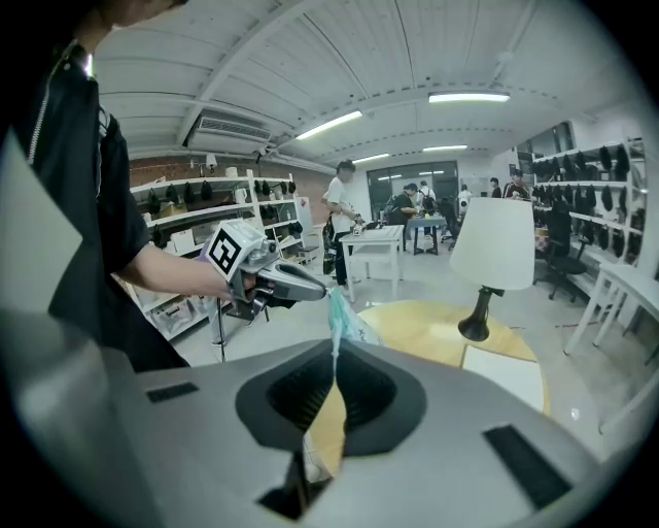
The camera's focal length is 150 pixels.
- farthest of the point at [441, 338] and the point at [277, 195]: point at [277, 195]
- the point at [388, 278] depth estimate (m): 2.319
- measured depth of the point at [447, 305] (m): 0.486
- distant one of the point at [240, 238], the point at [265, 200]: point at [265, 200]
